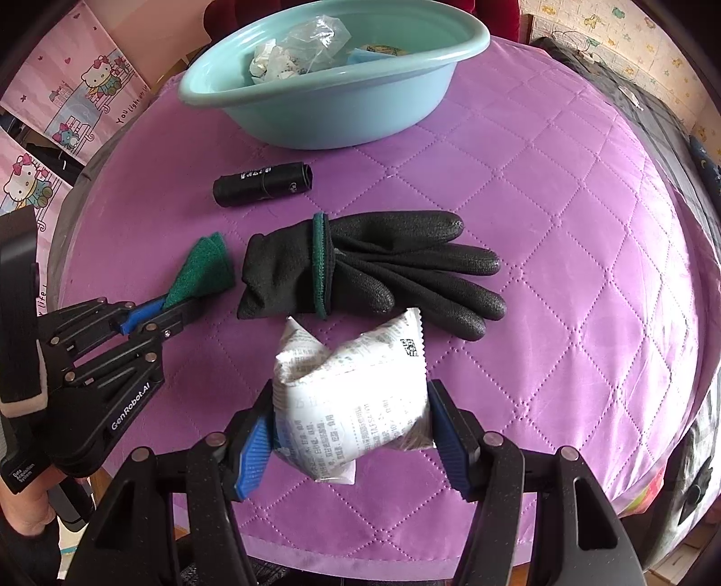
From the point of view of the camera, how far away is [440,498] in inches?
5.35

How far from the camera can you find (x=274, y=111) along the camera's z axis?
0.460 ft

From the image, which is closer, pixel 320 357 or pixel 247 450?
pixel 247 450

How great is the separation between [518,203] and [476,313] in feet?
0.328

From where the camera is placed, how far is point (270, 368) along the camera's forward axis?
171 millimetres

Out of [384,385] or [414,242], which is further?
[414,242]

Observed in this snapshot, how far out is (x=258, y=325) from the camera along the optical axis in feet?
0.589

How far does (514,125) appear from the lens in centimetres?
18.3

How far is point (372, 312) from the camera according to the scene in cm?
14.6

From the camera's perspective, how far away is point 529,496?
12.4cm

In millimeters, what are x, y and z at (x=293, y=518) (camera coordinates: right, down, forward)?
(-42, 138, 146)

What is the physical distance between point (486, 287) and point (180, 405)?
234 millimetres

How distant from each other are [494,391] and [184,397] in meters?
0.215

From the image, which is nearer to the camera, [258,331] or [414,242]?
[414,242]

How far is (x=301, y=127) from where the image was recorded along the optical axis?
0.162 m

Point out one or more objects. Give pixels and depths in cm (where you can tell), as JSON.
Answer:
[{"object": "purple quilted bed cover", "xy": [563, 235], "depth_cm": 15.4}, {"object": "green cuff band", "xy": [319, 263]}, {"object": "white printed foil snack pouch", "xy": [356, 397], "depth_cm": 8.8}, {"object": "round teal plastic basin", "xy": [316, 113], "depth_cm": 14.4}]

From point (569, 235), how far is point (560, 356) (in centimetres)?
9.0

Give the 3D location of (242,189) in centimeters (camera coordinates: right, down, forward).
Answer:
(-8.6, -9.4, 18.3)
